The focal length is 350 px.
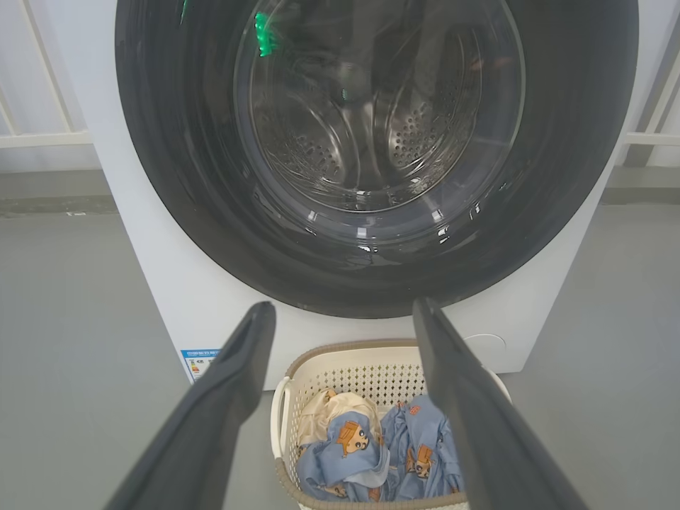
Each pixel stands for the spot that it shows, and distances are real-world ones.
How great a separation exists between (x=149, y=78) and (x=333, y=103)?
18.2 centimetres

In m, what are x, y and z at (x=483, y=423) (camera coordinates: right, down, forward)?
(0.030, 0.035, 0.073)

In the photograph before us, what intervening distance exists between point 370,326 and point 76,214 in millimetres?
1101

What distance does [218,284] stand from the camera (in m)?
0.47

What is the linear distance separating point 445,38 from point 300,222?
0.25 metres

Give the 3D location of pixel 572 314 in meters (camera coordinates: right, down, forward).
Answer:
(0.515, 0.131, 0.764)

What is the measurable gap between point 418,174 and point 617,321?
2.084 feet

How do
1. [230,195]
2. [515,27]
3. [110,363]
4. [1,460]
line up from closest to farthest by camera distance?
[515,27] < [230,195] < [1,460] < [110,363]

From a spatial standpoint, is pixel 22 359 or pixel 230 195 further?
pixel 22 359

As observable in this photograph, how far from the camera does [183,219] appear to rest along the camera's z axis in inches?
14.80

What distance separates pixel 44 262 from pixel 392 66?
1.02 m

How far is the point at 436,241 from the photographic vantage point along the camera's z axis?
0.43 metres

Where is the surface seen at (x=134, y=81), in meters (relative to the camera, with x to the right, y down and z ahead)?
(-0.176, -0.149, 0.301)

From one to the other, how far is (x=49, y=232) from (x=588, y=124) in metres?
1.31

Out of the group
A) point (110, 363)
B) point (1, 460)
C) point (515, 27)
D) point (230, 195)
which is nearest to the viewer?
point (515, 27)

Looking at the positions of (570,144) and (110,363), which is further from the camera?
(110,363)

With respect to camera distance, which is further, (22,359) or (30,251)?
(30,251)

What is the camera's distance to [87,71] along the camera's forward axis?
31.9 centimetres

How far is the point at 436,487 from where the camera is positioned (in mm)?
437

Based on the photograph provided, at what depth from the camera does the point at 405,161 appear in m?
0.44

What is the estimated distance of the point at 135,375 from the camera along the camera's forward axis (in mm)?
642

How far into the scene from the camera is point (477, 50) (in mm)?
348

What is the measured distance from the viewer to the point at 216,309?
0.49 metres
